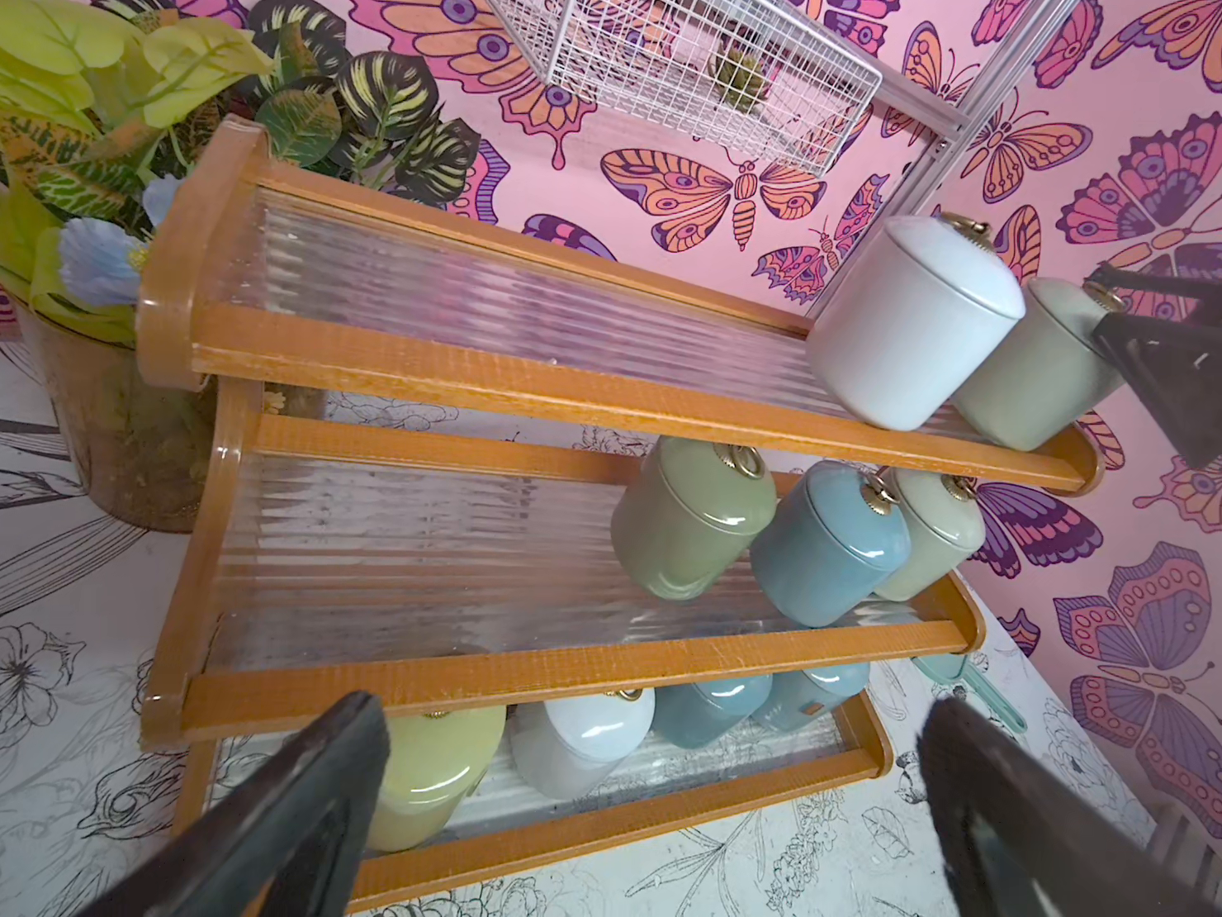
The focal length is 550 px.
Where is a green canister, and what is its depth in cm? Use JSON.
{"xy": [697, 506], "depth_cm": 28.4}
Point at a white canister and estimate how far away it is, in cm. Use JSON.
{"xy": [917, 315], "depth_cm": 24.5}
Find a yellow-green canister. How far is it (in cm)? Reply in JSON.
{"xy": [444, 746], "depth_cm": 27.4}
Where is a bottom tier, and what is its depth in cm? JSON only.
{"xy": [510, 832], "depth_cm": 33.4}
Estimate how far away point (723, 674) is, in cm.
31.3
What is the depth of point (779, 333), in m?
0.314
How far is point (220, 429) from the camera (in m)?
0.233
